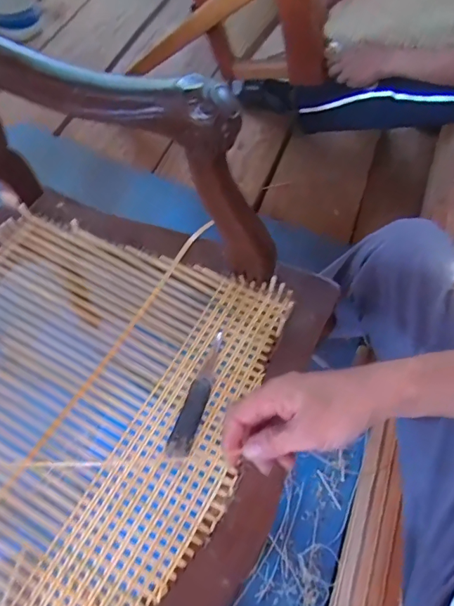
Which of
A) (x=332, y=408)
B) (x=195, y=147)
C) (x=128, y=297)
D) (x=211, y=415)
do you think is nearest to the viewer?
(x=332, y=408)

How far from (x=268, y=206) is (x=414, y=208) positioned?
1.471 feet

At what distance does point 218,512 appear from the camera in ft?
1.545

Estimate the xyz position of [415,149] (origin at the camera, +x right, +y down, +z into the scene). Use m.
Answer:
(0.542, -0.441, 1.282)

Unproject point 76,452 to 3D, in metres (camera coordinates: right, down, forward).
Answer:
(-0.166, 0.165, 0.493)

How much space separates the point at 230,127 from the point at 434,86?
0.753m

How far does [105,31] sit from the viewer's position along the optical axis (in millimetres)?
1547

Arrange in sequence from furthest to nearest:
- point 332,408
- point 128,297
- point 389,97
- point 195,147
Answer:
point 389,97 > point 128,297 > point 195,147 > point 332,408

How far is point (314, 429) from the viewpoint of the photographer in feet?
1.200

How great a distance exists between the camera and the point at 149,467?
0.491 metres

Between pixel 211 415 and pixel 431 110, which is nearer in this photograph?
pixel 211 415

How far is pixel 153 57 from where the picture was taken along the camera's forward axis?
114.1cm

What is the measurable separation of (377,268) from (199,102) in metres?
0.291

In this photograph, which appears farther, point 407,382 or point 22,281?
point 22,281

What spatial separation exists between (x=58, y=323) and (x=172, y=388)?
0.554ft

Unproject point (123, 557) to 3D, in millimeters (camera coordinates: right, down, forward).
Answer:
(-104, 256, 450)

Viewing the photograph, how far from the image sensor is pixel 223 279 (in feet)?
1.972

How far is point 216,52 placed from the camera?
3.385 feet

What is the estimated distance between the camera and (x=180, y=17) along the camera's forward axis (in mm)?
1424

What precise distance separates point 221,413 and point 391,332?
0.732ft

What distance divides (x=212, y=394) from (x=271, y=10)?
0.790m

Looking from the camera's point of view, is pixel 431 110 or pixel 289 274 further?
pixel 431 110

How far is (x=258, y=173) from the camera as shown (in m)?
1.175
